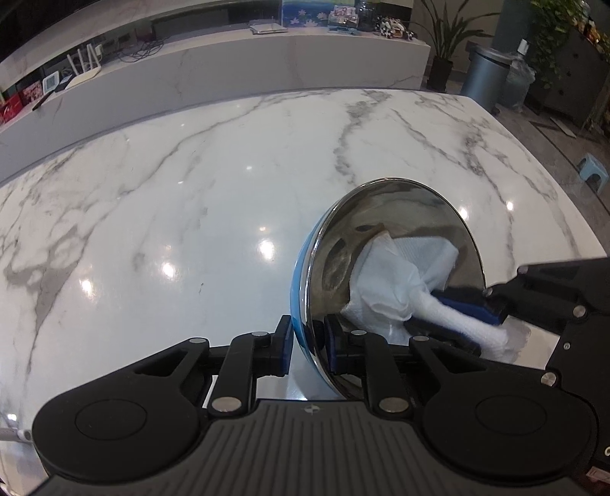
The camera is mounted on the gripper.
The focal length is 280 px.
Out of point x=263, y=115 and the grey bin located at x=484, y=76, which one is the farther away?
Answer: grey bin located at x=484, y=76
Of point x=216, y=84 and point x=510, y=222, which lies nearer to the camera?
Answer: point x=510, y=222
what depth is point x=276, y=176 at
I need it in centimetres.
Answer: 29.8
